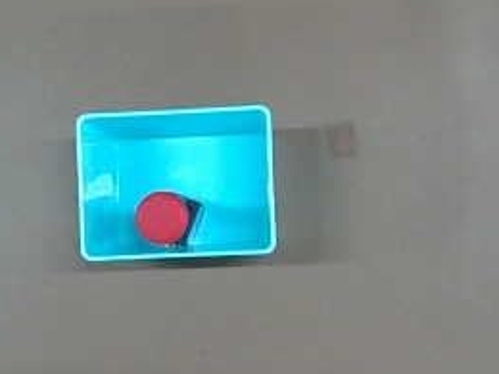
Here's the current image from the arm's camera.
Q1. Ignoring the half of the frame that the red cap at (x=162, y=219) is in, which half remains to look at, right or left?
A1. right

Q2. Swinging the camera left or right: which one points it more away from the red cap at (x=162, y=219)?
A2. right

